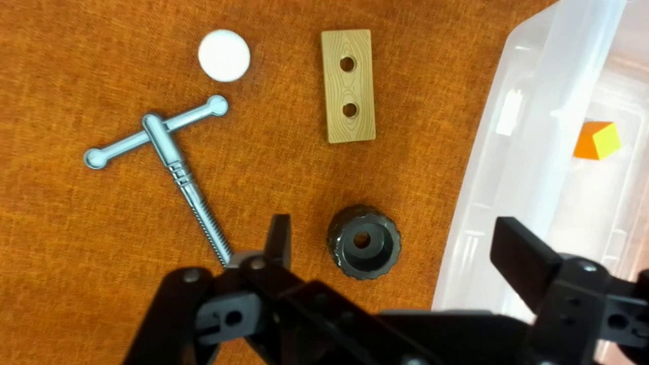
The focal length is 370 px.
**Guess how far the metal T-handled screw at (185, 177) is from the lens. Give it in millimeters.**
I'd say 273 millimeters.

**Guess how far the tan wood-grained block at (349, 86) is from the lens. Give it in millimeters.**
I'd say 288 millimeters.

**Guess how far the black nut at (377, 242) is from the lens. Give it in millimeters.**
I'd say 314 millimeters.

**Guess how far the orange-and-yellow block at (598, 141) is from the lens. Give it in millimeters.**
I'd say 311 millimeters.

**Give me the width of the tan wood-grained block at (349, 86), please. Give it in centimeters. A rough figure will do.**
I'd estimate 4 centimeters.

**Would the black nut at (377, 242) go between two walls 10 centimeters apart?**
Yes

